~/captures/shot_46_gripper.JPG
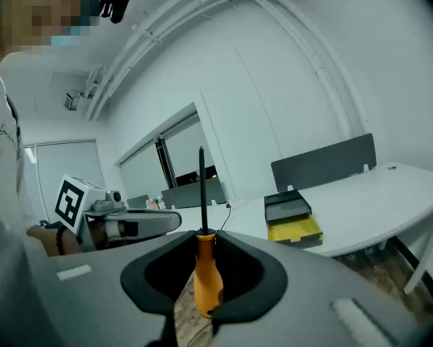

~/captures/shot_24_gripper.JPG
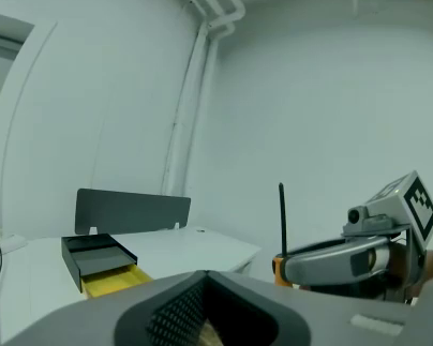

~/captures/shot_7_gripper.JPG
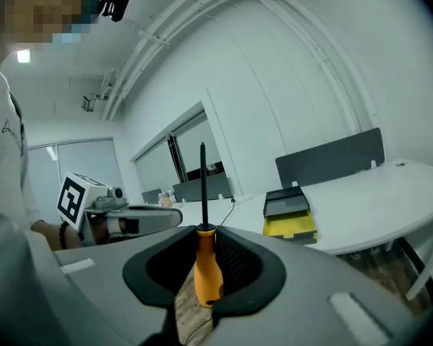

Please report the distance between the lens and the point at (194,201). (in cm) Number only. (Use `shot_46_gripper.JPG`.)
120.9
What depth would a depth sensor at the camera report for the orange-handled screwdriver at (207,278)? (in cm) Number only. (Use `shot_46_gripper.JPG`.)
10.6
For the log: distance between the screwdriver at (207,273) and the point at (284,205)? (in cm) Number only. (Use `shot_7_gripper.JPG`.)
54.8
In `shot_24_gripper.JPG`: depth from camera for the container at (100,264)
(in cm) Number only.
38.5
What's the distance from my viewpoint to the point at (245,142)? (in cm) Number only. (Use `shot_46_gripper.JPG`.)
99.4
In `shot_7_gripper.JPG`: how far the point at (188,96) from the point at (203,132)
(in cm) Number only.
46.7
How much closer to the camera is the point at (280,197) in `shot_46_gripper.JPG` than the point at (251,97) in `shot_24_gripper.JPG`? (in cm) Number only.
72.5
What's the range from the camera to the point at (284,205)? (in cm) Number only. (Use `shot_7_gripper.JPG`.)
53.9
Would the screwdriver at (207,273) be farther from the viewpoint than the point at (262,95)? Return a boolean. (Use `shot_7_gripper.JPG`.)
False
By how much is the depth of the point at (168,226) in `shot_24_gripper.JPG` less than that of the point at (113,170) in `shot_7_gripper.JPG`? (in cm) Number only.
89.7
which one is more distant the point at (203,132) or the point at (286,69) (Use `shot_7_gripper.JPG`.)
point at (203,132)
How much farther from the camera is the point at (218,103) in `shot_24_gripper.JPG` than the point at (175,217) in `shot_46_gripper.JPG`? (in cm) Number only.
137.3
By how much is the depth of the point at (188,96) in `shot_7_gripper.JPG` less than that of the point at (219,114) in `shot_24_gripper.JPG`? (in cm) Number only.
30.6
